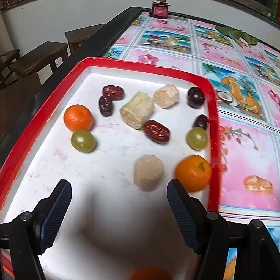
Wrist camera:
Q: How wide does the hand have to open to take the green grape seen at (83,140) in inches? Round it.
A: 1 inch
